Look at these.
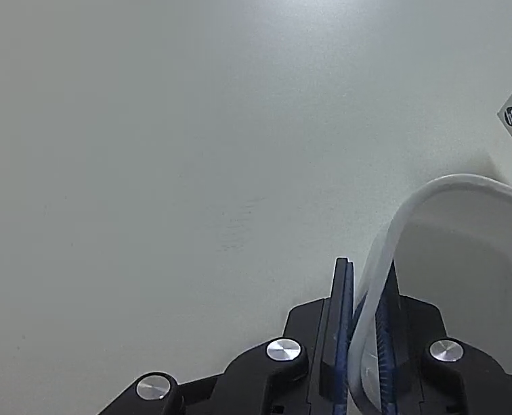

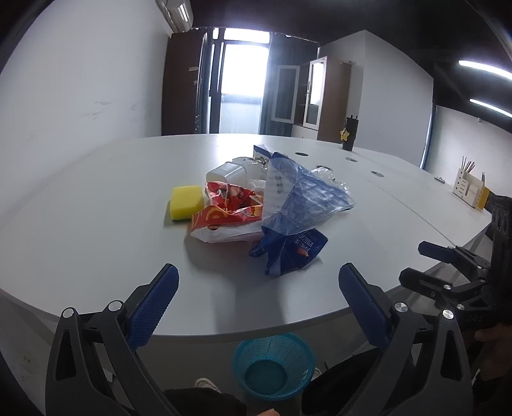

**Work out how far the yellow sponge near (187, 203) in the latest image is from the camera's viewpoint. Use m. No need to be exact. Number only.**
0.30

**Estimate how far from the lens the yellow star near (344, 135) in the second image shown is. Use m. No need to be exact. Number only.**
1.07

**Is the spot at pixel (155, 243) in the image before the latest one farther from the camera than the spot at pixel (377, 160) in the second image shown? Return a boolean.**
false

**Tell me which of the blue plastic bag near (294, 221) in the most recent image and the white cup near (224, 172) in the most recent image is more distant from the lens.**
white cup

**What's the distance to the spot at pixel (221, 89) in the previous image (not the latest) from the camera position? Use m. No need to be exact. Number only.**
0.23

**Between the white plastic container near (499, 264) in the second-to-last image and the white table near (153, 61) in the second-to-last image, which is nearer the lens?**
white plastic container

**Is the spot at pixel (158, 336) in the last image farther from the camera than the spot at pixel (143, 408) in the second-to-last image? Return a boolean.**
true

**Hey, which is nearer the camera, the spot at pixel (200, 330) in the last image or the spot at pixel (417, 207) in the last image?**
spot at pixel (200, 330) in the last image

